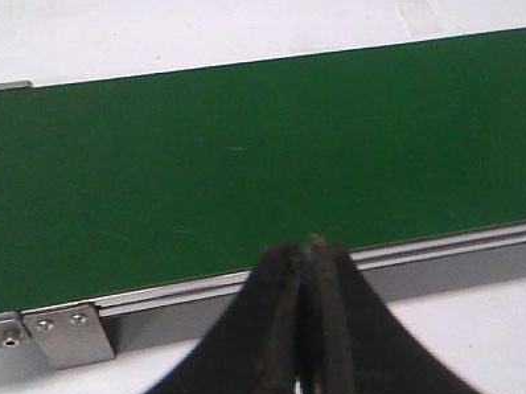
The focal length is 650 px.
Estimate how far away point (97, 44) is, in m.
0.528
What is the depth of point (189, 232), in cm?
34.4
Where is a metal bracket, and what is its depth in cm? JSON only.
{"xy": [69, 333], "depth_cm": 33.3}
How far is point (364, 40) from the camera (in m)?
0.546
